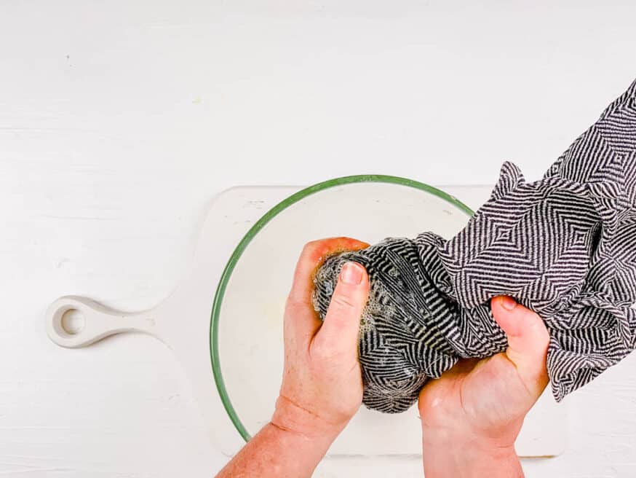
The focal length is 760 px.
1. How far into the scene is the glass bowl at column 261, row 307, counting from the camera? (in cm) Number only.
64.0
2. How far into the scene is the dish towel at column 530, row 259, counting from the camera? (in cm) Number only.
46.2
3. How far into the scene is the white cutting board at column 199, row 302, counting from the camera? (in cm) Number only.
68.1
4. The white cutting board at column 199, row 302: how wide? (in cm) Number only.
23.9
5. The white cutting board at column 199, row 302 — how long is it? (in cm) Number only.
46.7
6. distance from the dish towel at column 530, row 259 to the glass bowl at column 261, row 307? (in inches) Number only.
10.3
